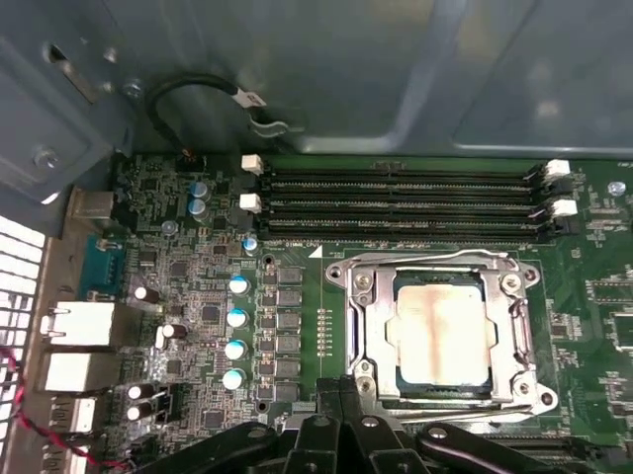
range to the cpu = 17 centimetres
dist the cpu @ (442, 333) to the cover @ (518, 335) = 4 centimetres
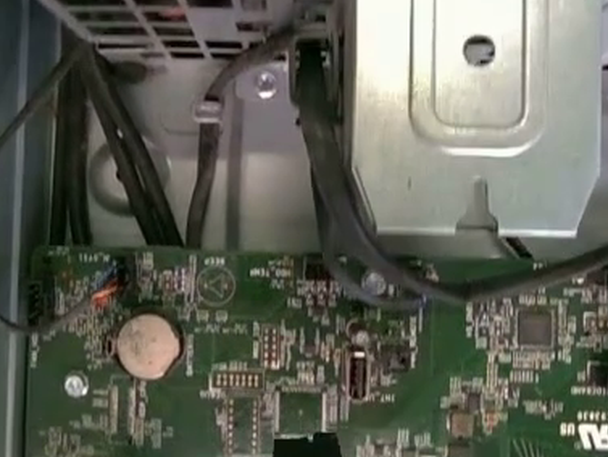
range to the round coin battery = 20 centimetres
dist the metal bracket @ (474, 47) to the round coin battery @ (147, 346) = 13 centimetres
